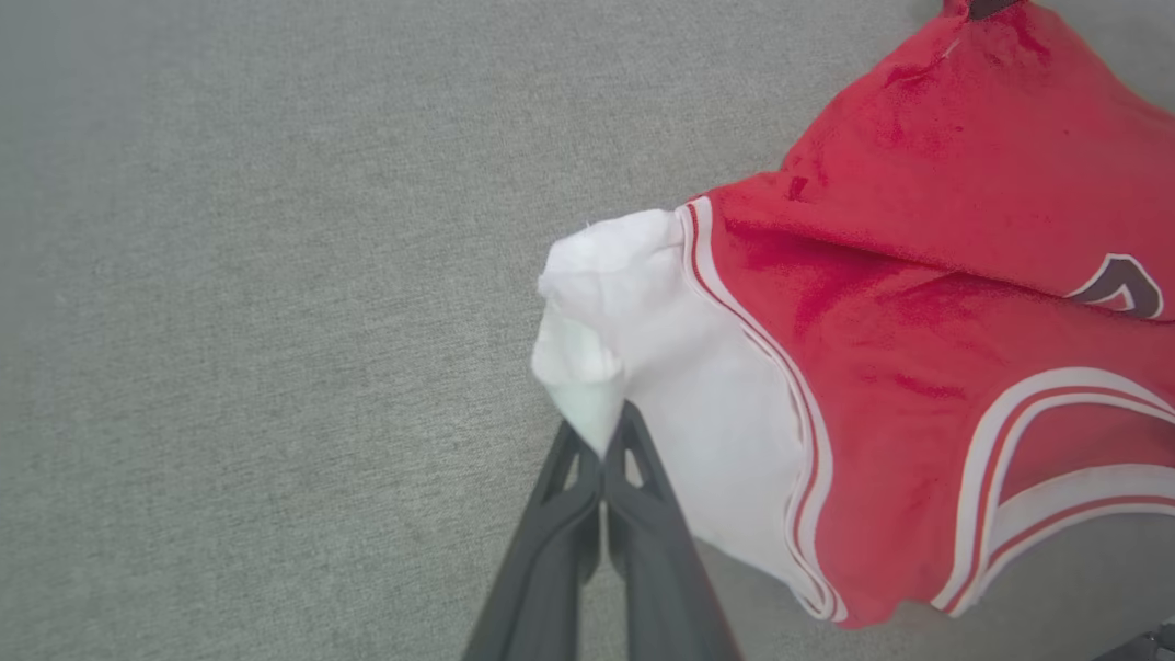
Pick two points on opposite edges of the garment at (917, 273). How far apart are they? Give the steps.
True span ≈ 21.5 cm
Edge pixels: (821, 116), (1072, 524)
Apparent span = √((1072 - 821)² + (524 - 116)²) = 479 px
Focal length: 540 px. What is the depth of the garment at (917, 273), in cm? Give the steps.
Distance = focal length × true span / apparent span = 540 × 21.5 / 479 = 24.2 cm
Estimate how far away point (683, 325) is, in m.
0.18
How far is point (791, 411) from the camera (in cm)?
19.4
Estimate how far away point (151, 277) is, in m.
0.22
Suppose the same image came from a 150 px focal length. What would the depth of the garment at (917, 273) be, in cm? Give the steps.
Distance = focal length × true span / apparent span = 150 × 21.5 / 479 = 6.7 cm
